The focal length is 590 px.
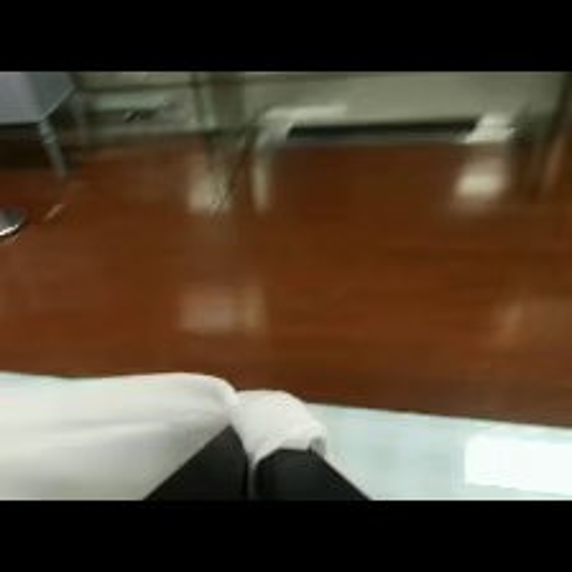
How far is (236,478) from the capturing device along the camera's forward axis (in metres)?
0.15
